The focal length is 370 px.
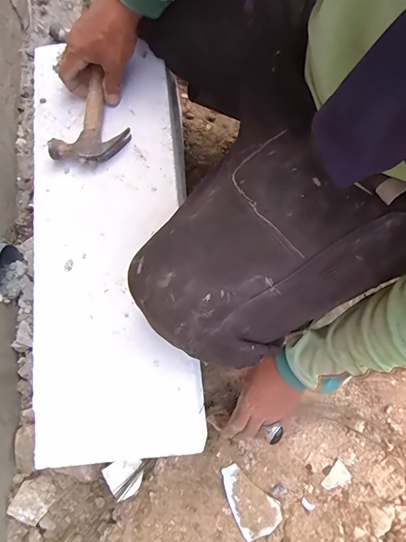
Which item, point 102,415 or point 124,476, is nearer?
point 102,415

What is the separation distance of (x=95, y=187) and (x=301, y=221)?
0.303m

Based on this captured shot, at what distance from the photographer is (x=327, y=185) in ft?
1.160

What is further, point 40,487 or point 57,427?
point 40,487

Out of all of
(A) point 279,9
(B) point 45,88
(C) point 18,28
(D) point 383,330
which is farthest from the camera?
(C) point 18,28

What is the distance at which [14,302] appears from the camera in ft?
2.149

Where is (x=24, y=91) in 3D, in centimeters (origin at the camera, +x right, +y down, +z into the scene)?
(-37.9, -38.1, 78.8)

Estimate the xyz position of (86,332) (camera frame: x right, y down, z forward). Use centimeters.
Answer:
(-14.5, 7.7, 46.2)

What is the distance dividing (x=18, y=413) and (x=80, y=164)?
43.0 cm

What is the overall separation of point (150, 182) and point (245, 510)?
52.2cm

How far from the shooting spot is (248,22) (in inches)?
17.42

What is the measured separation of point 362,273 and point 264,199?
12.6cm

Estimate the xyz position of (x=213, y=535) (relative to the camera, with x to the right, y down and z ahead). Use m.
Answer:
(0.016, 0.408, 0.574)

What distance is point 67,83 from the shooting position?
0.520 m

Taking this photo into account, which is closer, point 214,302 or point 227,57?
point 214,302

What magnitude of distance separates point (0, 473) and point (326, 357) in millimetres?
520

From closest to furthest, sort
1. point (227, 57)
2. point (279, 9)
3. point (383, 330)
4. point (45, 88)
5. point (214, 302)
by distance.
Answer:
point (214, 302) → point (383, 330) → point (279, 9) → point (227, 57) → point (45, 88)

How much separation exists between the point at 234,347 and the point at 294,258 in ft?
0.330

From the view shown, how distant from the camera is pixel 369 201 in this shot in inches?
14.00

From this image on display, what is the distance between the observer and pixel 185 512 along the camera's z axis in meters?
0.582

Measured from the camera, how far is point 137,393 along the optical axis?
449 millimetres

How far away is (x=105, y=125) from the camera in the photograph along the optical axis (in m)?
0.527

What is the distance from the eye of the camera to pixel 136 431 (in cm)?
43.9
